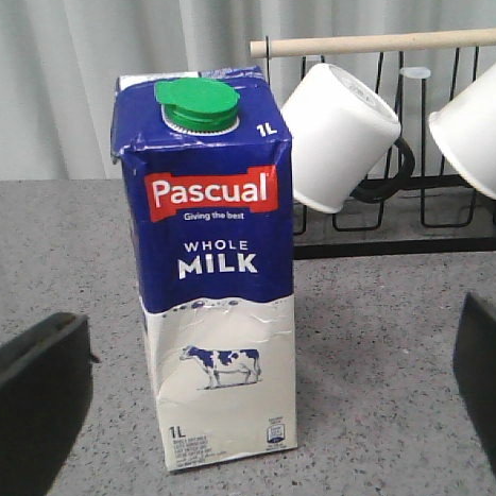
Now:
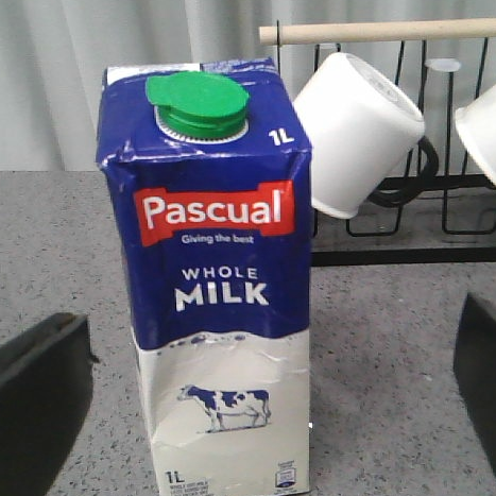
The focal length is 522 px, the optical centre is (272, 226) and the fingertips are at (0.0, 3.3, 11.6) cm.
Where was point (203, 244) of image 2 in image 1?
[202, 220]
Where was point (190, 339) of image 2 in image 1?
[191, 304]
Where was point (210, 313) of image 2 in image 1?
[208, 281]
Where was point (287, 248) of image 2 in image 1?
[272, 222]
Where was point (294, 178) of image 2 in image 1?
[278, 163]
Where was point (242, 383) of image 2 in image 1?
[236, 343]
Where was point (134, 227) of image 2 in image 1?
[144, 206]
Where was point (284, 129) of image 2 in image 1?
[268, 123]
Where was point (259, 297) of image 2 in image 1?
[250, 266]
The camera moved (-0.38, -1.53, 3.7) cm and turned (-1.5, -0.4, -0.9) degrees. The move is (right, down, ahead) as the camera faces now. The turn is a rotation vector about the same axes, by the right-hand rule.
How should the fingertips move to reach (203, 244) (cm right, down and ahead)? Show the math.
In image 1: (202, 220)
Lens distortion: small
Corrected for the turn = (202, 220) rotated by (1.5, 0.4, 0.9) degrees = (206, 205)
Shift in y = 205 - 244 = -39 px
Pixels from centre = 205 - 226 = -21 px
Depth = (focal length * move down - pixels from centre * move ahead) / shift = (522 * (-1.53) - (-21) * 3.7) / (-39) = (-798.66 - (-77.7)) / (-39) = -720.96 / (-39) = 18.5 cm
Right of the camera = (x - centre x) * depth / focal length = (203 - 272) * 18.5 / 522 = -2.4 cm
Down from the camera = (y - centre y) * depth / focal length = (244 - 226) * 18.5 / 522 = 0.6 cm
Offset = (right, down, depth) - fingertips = (-2.4, 0.6, 18.5) - (0.0, 3.3, 11.6) = (-2.4, -2.7, 6.9) cm
Would closing now pinch that exact spot? no
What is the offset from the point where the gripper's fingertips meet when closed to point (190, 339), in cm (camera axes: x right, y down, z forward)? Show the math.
In image 1: (191, 304)
Lens distortion: small
Corrected for the turn = (191, 304) rotated by (1.5, 0.4, 0.9) degrees = (194, 289)
Shift in y = 289 - 339 = -50 px
Pixels from centre = 289 - 226 = 63 px
Depth = (focal length * move down - pixels from centre * move ahead) / shift = (522 * (-1.53) - 63 * 3.7) / (-50) = (-798.66 - 233.1) / (-50) = -1031.76 / (-50) = 20.6 cm
Right of the camera = (x - centre x) * depth / focal length = (190 - 272) * 20.6 / 522 = -3.2 cm
Down from the camera = (y - centre y) * depth / focal length = (339 - 226) * 20.6 / 522 = 4.5 cm
Offset = (right, down, depth) - fingertips = (-3.2, 4.5, 20.6) - (0.0, 3.3, 11.6) = (-3.2, 1.2, 9.0) cm
Would closing now pinch that exact spot? no
